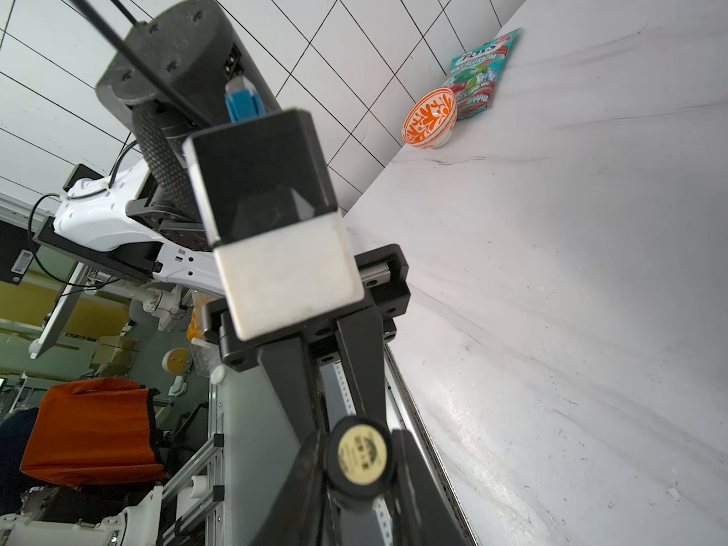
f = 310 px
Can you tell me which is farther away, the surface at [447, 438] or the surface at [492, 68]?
surface at [492, 68]

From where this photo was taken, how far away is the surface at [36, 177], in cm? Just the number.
54.1

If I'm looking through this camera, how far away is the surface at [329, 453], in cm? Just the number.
7.5

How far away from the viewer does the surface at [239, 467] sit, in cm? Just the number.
67.8

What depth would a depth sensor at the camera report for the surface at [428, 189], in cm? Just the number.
58.8

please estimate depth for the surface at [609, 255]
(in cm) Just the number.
35.4

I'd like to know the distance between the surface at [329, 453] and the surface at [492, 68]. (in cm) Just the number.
66.3

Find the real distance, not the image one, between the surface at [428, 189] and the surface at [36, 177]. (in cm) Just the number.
72.2

